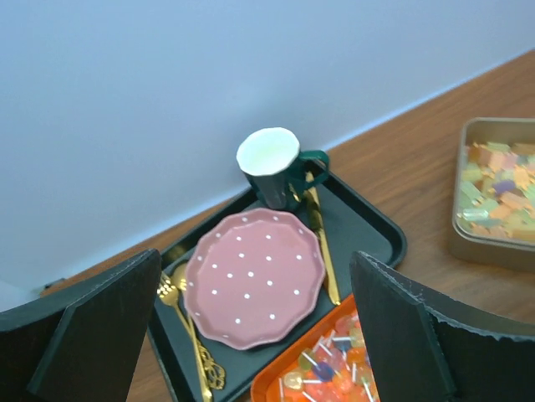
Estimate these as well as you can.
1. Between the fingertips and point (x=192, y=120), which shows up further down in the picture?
the fingertips
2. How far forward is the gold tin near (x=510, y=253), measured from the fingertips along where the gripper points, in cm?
10.9 cm
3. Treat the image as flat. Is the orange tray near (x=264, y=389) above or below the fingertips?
below
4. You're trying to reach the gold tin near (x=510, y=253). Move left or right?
right
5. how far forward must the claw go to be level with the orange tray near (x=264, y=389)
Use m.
0.006 m
